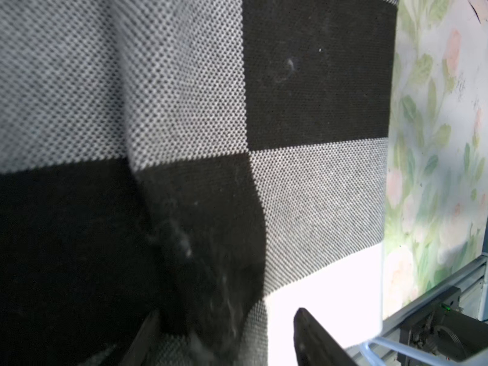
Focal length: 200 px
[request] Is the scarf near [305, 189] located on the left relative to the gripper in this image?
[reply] Nope
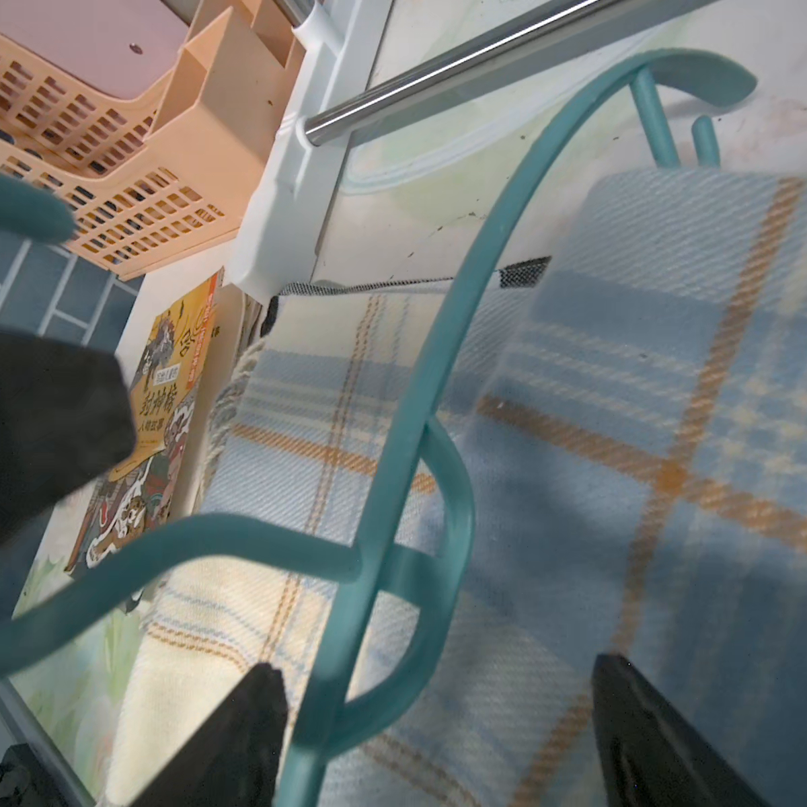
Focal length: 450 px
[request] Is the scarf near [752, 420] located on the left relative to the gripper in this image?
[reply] Nope
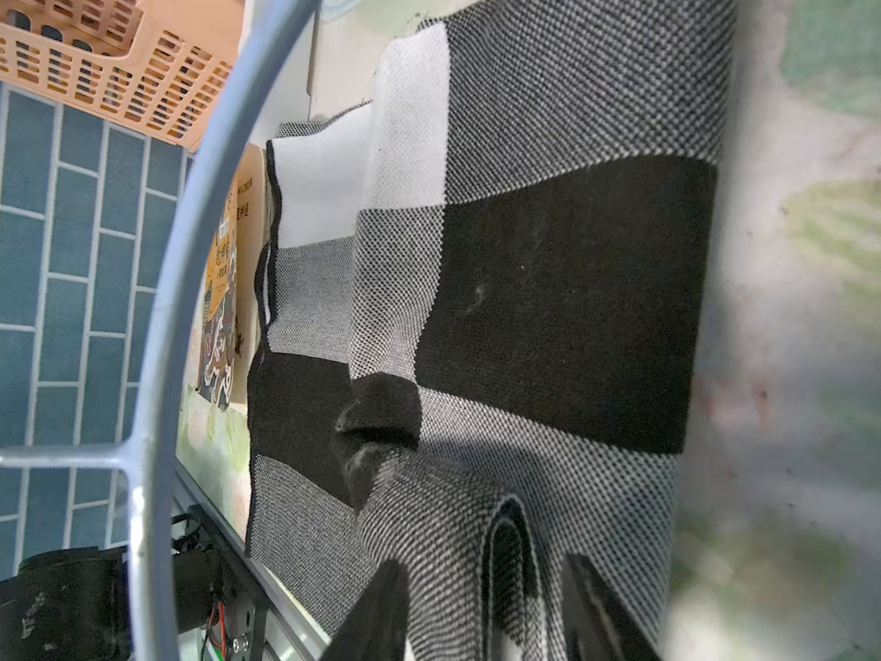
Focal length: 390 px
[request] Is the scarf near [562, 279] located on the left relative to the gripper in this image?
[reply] Nope
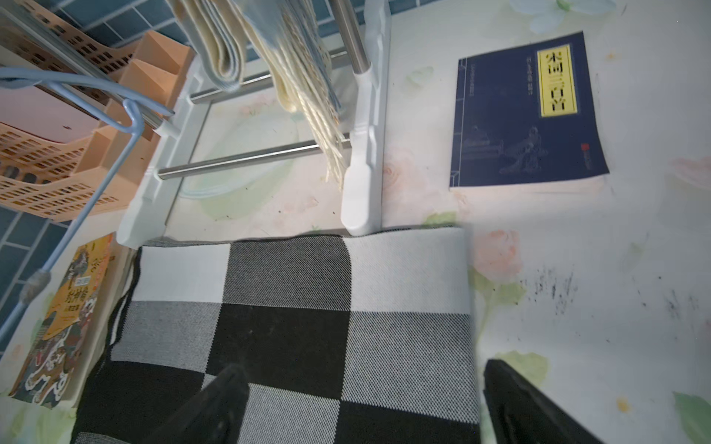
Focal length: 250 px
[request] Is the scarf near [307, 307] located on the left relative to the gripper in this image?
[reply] Yep
